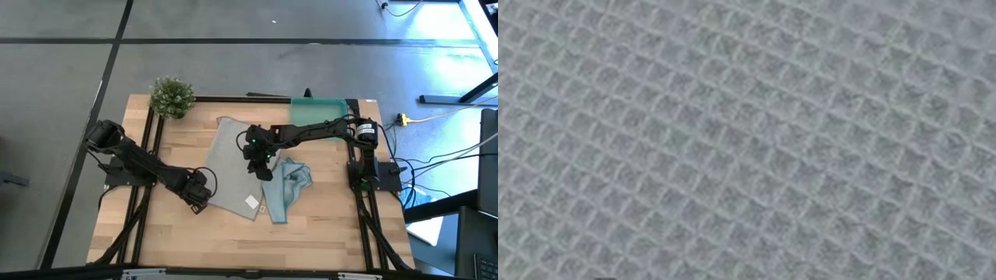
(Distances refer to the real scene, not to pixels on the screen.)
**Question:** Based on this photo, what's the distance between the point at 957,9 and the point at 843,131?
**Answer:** Measured in 3D, the distance from the point at 957,9 to the point at 843,131 is 3.9 centimetres.

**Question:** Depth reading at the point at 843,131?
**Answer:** From the lens, the point at 843,131 is about 16.1 centimetres away.

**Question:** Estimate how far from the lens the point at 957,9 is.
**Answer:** In camera coordinates, the point at 957,9 has a depth of 16.9 centimetres.

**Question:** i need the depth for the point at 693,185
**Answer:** The z-distance from the camera to the point at 693,185 is 16.0 centimetres.

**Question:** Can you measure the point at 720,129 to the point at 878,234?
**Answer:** Measured point to point, the point at 720,129 and the point at 878,234 are 4.5 centimetres apart.

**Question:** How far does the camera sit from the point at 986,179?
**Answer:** From the lens, the point at 986,179 is about 15.4 centimetres away.

